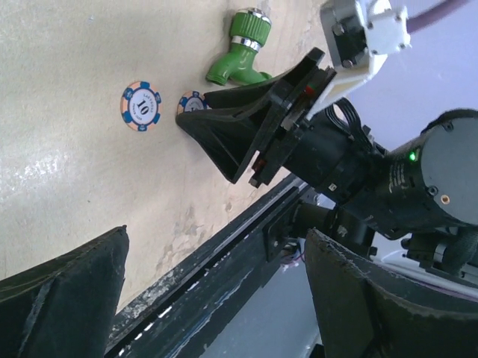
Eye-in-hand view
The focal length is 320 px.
Measured only along the gripper's pointing direction, how far away from the fingertips is the green toy faucet? [cm] Leave out the unit. 24.2
Is the target, the green toy faucet, left or right of where the fingers are? right
